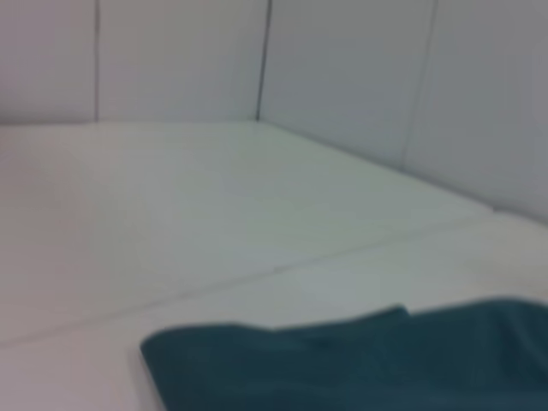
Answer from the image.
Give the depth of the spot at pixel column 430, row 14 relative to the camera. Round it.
About 88 centimeters from the camera.
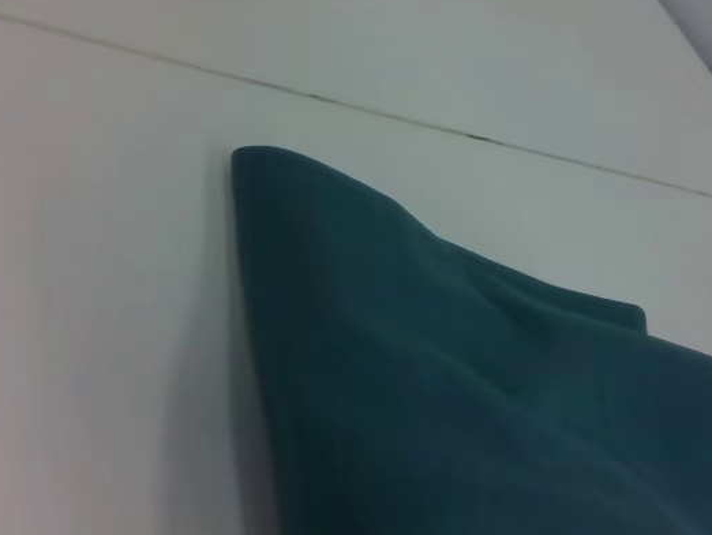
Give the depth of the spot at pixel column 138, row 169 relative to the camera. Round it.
About 28 centimeters from the camera.
